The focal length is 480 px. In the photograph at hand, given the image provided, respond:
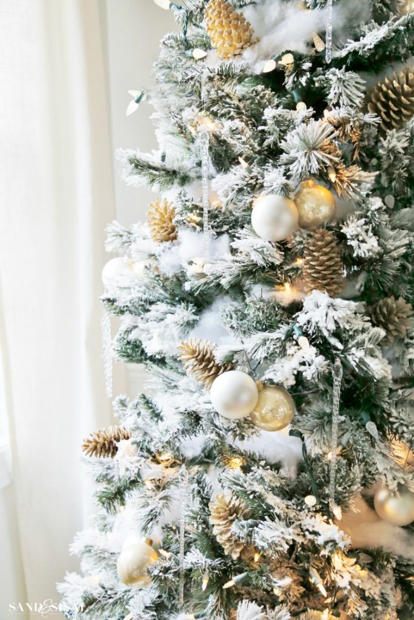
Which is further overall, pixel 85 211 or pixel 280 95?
pixel 85 211

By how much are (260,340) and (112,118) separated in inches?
38.9

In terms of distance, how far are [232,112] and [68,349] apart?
76 cm

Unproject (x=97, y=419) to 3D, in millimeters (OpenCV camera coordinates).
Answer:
(-287, 286, 1262)

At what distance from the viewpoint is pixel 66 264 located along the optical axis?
4.07 feet

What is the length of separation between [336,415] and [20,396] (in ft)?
2.51

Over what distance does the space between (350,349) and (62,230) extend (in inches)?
33.0

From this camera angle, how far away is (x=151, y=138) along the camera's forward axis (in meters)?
1.43

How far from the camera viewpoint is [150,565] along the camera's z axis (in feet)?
2.54

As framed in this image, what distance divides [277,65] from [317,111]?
0.10 meters

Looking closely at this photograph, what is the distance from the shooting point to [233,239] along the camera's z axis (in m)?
0.81

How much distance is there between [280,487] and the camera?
0.75m

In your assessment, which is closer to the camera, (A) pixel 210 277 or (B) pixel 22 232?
(A) pixel 210 277

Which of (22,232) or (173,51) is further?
(22,232)

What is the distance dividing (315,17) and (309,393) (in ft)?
1.88

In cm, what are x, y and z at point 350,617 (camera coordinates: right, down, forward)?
(21, 45, 71)

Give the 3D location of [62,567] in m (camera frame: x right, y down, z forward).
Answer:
(-0.37, 0.66, 1.24)

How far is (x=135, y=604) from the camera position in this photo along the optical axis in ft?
2.55

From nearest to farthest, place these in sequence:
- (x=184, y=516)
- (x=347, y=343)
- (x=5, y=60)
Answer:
(x=347, y=343)
(x=184, y=516)
(x=5, y=60)

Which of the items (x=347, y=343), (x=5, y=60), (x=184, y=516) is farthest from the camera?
(x=5, y=60)

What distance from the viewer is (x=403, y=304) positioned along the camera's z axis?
2.29 ft

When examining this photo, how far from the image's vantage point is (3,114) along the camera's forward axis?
3.48 feet

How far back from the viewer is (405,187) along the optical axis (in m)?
0.74
